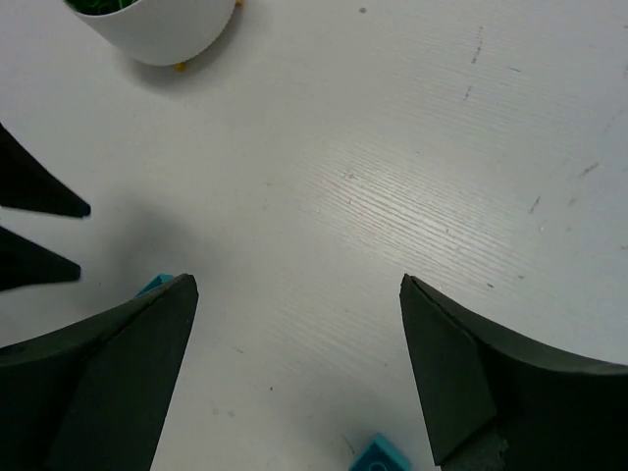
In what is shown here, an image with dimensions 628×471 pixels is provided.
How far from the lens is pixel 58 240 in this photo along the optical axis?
0.41 m

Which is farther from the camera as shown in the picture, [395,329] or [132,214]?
[132,214]

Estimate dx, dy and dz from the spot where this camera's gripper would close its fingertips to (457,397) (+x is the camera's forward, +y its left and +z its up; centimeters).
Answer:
(-5.7, -4.1, -2.2)

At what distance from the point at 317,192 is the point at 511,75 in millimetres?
181

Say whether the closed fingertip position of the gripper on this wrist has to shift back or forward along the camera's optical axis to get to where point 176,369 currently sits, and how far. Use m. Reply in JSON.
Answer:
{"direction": "back", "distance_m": 0.018}

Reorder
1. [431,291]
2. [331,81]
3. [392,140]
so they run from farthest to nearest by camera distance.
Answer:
[331,81], [392,140], [431,291]

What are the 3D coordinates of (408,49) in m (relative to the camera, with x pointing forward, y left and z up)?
(0.330, -0.081, 0.166)

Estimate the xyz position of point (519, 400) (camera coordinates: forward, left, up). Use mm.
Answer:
(66, -35, -28)

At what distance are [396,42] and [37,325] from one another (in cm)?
45.6

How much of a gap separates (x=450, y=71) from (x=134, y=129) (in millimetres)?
317

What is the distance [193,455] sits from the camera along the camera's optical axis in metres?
0.33

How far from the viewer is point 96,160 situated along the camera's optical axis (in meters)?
0.41

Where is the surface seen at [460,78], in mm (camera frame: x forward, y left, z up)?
(313, -120, 134)

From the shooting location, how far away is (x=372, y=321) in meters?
0.30

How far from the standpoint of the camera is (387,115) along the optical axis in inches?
12.84

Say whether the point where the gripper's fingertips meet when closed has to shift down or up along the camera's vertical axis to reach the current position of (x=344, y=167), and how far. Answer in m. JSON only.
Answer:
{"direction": "up", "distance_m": 0.080}

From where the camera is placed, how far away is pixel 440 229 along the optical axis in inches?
11.78

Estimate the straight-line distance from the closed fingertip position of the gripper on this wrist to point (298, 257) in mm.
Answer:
180

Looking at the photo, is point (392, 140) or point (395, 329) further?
point (392, 140)

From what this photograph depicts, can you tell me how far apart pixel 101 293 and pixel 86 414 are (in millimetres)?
349

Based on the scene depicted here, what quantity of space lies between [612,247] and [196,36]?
38.2 centimetres

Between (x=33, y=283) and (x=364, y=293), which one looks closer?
(x=33, y=283)

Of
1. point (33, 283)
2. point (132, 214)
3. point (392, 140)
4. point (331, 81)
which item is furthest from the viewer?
point (132, 214)

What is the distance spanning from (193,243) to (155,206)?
2.41 inches

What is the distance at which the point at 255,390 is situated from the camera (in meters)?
0.32

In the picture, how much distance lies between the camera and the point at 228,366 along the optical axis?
333 mm

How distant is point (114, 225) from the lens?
39.4 cm
